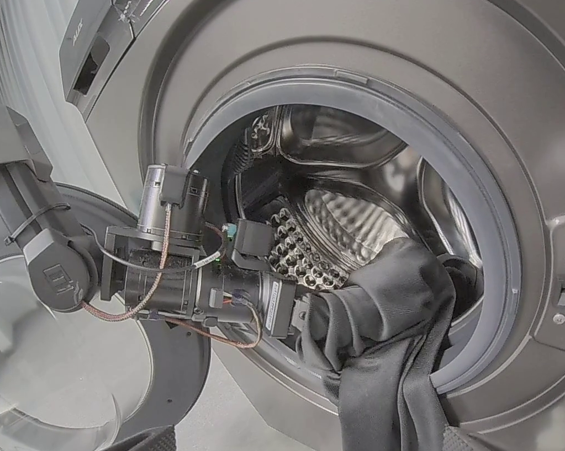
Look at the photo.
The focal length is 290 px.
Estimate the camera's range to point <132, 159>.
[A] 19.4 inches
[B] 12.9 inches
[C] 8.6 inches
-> B
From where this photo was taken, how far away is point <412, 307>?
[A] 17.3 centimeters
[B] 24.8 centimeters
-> B
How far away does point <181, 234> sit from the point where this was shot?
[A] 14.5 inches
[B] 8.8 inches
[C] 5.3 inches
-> B
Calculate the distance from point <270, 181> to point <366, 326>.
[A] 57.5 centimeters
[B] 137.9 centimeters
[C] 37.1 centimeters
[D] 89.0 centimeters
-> C
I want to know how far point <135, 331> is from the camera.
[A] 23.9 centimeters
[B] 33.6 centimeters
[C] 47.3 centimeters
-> B
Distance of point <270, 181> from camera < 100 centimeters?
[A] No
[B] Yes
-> B
